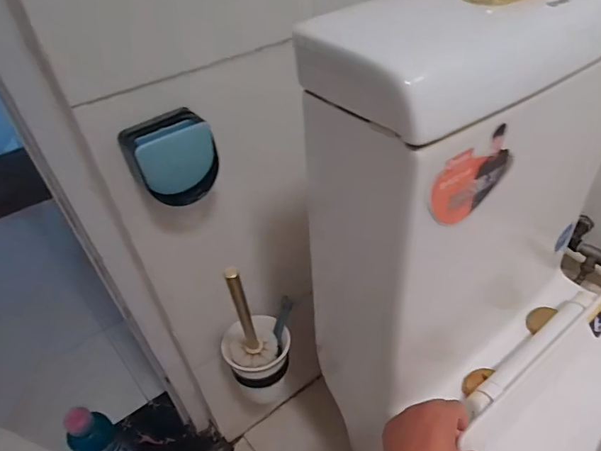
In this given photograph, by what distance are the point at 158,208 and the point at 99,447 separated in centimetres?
44.5

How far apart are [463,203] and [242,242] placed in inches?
14.97

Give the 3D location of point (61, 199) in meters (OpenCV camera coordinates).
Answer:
(-0.270, -0.027, 0.527)

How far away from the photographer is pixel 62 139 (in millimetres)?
497

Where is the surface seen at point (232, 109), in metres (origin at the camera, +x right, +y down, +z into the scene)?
(-0.084, -0.141, 0.574)

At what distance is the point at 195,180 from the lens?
0.52 meters

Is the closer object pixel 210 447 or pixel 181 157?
pixel 181 157

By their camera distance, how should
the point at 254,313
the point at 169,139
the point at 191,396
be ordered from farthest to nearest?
the point at 191,396 > the point at 254,313 > the point at 169,139

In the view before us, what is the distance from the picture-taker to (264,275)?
71.1 centimetres

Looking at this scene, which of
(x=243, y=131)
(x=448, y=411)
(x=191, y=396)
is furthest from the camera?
(x=191, y=396)

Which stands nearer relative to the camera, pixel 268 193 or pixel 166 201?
pixel 166 201

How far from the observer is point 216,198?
0.60 metres

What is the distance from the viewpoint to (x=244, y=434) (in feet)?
2.87

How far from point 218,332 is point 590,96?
59.3cm

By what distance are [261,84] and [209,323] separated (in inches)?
14.15

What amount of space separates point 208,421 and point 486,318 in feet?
1.86

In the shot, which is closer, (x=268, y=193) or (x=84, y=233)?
(x=84, y=233)

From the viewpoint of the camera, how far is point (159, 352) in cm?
71.5

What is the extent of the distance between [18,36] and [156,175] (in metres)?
0.16

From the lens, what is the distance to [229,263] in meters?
0.66

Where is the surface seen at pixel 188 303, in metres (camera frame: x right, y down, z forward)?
(-0.165, 0.117, 0.659)

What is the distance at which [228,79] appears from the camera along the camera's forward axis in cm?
55.2

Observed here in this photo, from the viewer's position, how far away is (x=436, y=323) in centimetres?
57.2
